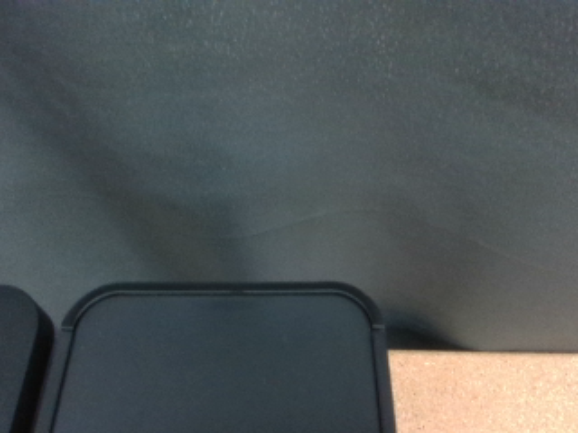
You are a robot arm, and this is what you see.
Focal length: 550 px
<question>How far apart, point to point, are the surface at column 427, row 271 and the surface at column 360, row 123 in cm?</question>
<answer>approximately 17.3 cm</answer>
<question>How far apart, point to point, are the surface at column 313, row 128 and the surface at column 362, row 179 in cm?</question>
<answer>approximately 5.7 cm</answer>
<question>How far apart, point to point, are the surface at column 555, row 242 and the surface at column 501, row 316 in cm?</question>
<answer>approximately 13.6 cm</answer>
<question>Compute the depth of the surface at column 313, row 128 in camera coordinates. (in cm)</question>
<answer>approximately 29.0 cm</answer>
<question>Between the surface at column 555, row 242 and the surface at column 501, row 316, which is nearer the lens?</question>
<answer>the surface at column 555, row 242</answer>
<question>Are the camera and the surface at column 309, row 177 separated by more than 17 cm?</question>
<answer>yep</answer>
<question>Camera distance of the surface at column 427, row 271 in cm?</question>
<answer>approximately 42.2 cm</answer>
